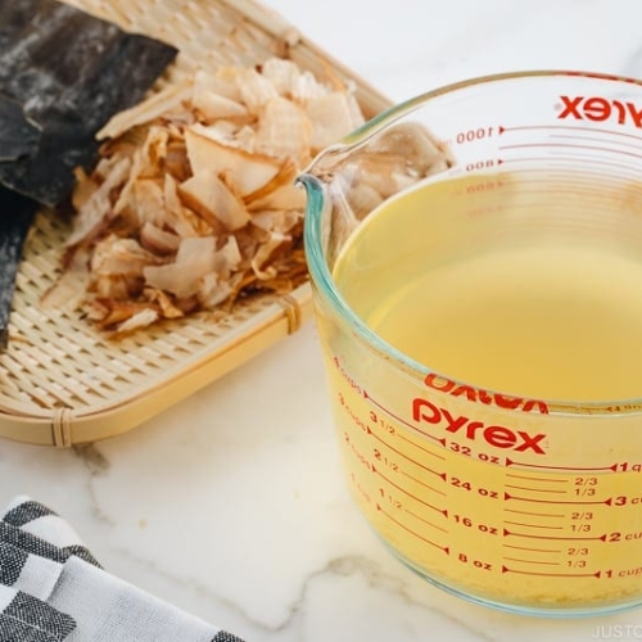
Lengthwise, the pyrex logo text at (477, 429) comes in at around 3.9 cm.
The real-world distance between the red measurement marking at (559, 468) and the pyrex logo text at (477, 429) is approximately 2.6 cm.
Measured end to end, the red measurement marking at (559, 468) is approximately 3.2 cm.
